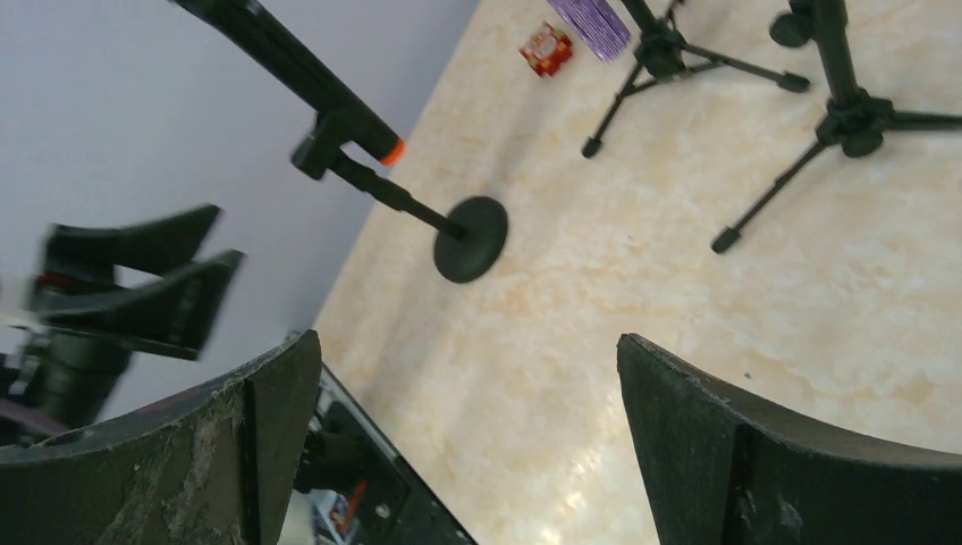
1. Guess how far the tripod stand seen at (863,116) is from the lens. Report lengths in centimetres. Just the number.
31.9
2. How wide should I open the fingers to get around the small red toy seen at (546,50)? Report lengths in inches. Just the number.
2.1
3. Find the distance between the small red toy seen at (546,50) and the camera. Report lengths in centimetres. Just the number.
59.5
